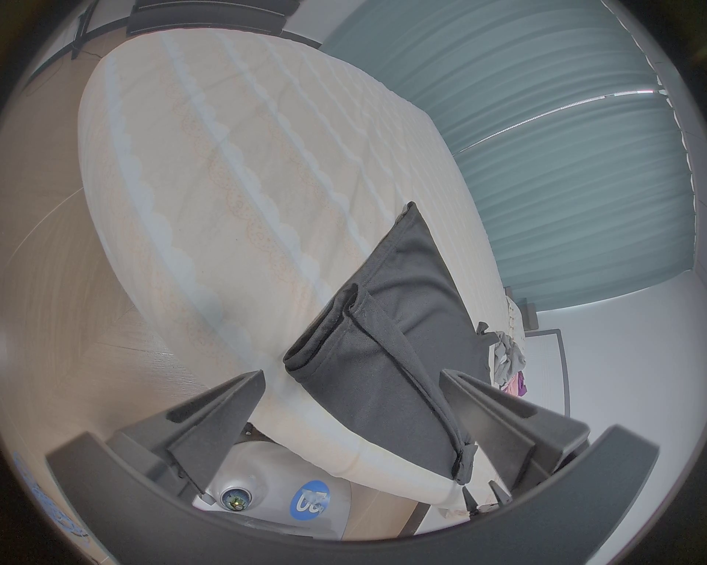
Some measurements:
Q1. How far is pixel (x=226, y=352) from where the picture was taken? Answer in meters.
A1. I'd estimate 0.106 meters.

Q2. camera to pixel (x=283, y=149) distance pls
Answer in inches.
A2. The camera is 6.2 inches from pixel (x=283, y=149).

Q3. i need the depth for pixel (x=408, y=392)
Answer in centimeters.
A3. Close to 20.5 centimeters.

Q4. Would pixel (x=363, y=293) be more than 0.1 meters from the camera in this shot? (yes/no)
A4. yes

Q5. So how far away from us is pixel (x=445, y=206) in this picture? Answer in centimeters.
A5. It's 49.6 centimeters away.

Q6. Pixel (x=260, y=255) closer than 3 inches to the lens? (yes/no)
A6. no

